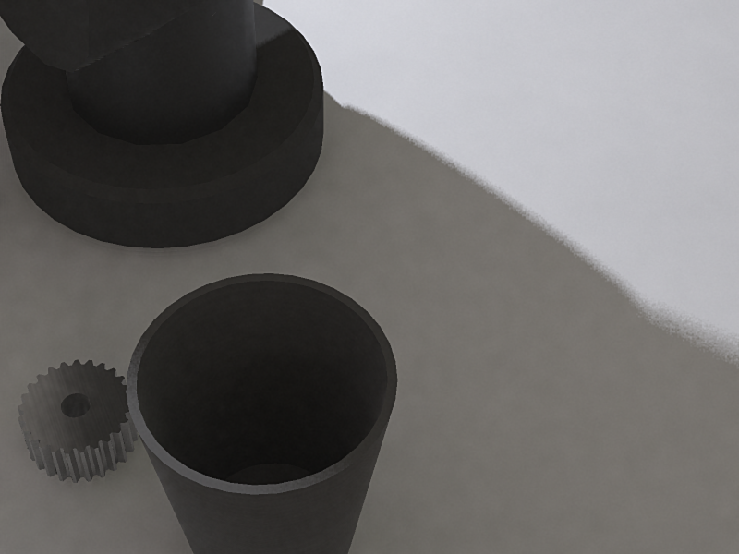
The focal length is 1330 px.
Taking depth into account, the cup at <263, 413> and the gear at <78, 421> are 68 millimeters apart.
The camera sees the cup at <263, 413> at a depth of 463 millimeters.
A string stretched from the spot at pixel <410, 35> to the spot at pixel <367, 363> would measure 268 millimeters.
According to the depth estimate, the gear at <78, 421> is 472 millimeters from the camera.
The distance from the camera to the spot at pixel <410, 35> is 643 millimeters.
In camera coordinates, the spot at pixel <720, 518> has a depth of 476 millimeters.
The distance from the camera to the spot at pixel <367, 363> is 418 millimeters.
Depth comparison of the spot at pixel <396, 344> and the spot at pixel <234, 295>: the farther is the spot at pixel <396, 344>.
